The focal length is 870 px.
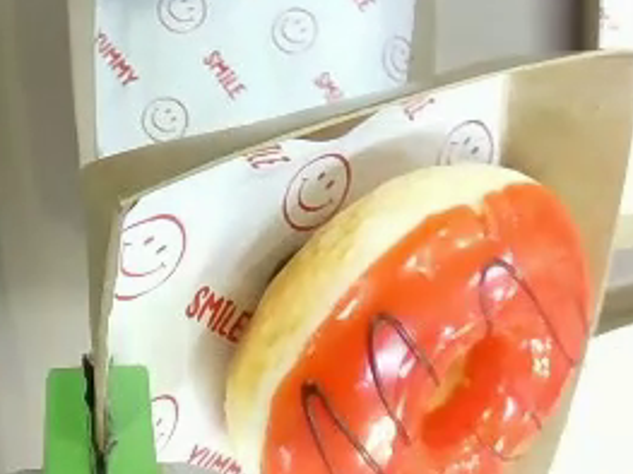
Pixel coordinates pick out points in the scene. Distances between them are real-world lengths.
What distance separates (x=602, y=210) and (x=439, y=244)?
62 millimetres

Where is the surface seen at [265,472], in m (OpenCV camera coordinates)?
(-0.008, 0.046, 0.165)

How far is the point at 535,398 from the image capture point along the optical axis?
0.629 feet

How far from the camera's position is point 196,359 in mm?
166

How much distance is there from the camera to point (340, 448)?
0.167 m

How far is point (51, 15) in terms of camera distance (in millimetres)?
308

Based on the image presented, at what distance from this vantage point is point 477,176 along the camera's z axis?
0.172 metres

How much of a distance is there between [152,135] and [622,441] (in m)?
0.332

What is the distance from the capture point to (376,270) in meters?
0.157

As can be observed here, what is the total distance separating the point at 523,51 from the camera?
1.206 ft

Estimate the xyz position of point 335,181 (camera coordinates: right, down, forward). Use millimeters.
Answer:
(4, -10, 165)

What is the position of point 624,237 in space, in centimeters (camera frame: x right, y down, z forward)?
(15.1, 0.3, 41.1)

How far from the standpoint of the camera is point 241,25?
1.070 ft

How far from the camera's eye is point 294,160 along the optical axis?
0.512 ft

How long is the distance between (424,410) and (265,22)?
197mm

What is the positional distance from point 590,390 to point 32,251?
0.303m
